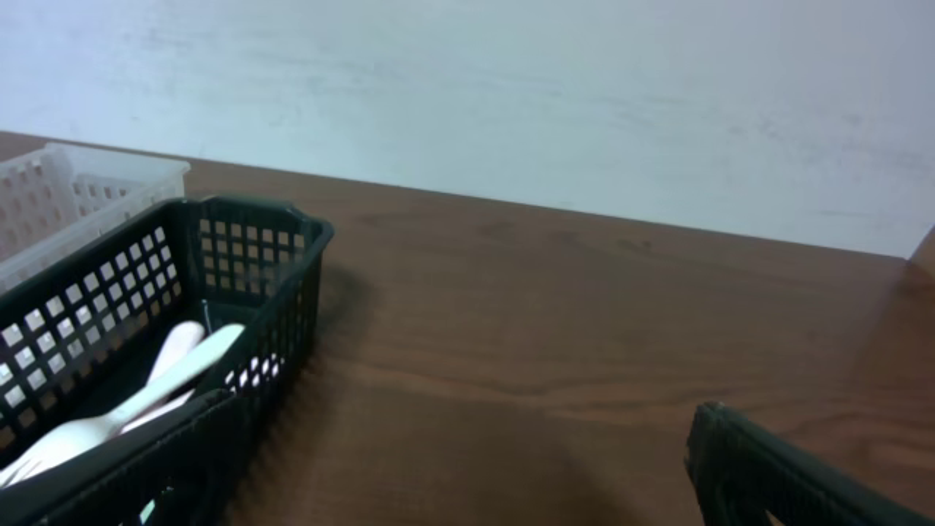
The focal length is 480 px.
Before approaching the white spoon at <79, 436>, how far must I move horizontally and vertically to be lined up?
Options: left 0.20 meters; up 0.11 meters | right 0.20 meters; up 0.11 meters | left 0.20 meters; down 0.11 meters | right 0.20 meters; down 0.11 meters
left 0.20 meters; down 0.11 meters
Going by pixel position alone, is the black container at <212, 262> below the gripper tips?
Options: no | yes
no
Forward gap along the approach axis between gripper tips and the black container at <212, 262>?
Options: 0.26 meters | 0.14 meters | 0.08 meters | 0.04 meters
0.26 meters
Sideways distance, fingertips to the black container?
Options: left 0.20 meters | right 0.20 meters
left 0.20 meters
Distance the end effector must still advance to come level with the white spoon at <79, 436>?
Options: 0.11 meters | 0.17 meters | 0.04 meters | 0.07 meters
0.11 meters
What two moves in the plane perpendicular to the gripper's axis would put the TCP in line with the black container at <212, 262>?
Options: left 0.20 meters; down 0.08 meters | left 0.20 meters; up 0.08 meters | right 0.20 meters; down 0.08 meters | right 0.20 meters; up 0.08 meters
left 0.20 meters; down 0.08 meters
